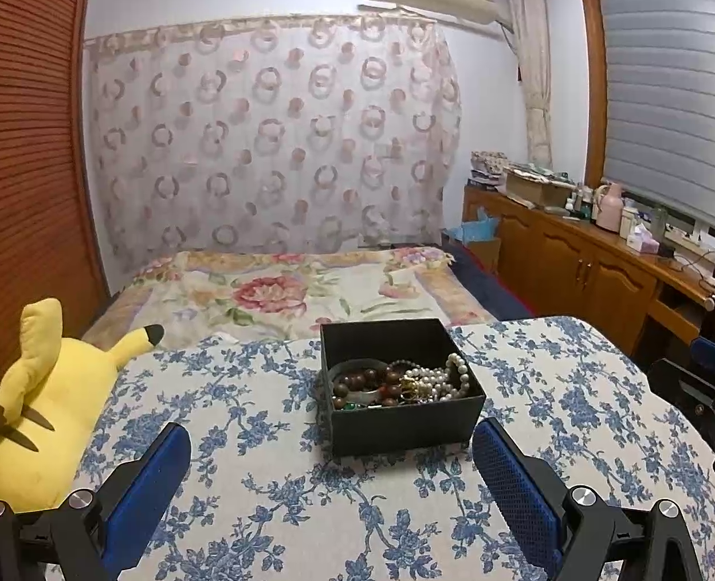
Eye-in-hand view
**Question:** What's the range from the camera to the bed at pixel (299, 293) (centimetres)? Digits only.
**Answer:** 119.8

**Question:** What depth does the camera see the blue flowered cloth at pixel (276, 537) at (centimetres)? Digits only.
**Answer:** 20.0

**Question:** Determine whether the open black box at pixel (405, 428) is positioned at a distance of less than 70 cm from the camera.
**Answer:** yes

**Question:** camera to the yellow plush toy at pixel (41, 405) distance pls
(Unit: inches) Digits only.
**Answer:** 14.6

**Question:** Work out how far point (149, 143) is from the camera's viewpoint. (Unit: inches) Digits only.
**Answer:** 67.0

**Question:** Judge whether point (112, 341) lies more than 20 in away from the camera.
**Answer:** yes

